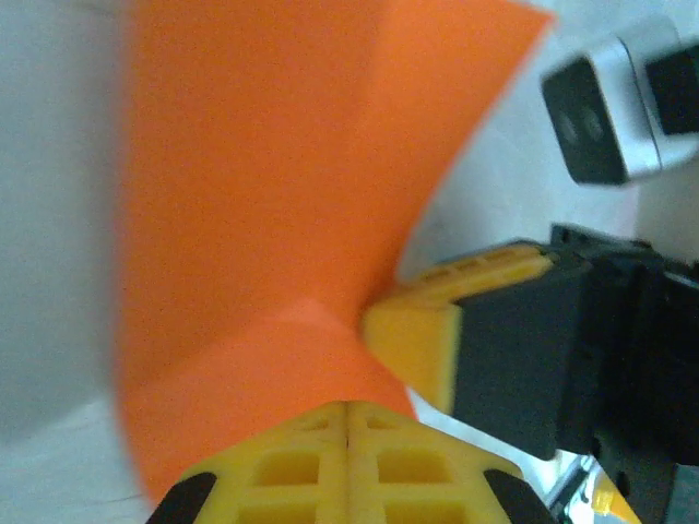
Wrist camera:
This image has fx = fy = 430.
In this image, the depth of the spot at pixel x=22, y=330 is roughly 3.2 inches.
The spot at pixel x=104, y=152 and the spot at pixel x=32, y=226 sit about 0.7 inches from each other.
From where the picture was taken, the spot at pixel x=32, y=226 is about 3.1 inches away.
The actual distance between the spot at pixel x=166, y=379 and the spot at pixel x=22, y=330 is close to 1.3 inches.
